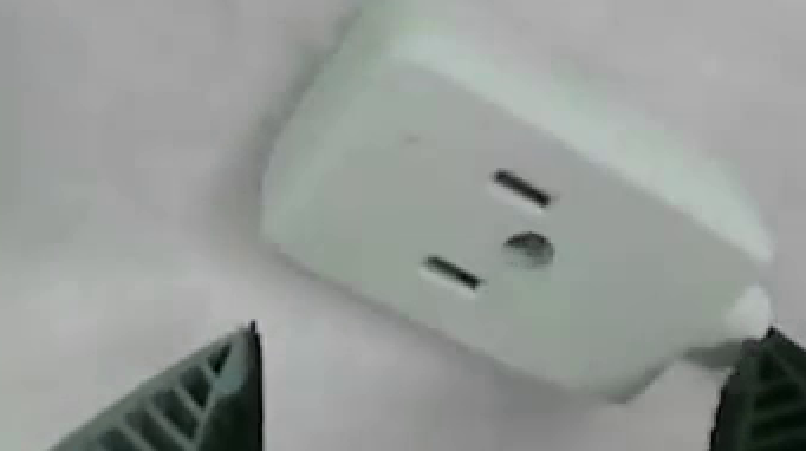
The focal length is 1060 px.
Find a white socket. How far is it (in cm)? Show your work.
Position in the image: (514, 225)
Edge pixels: (454, 341), (599, 97)
Size in the image = sqrt((599 - 454)^2 + (341 - 97)^2) = 284 px
Actual size ≈ 3.5 cm
Depth = focal length * actual size / size in the image = 1060 * 3.5 / 284 = 13.1 cm
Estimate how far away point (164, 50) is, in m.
0.120
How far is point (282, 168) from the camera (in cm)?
12.4
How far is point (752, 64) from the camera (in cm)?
12.0
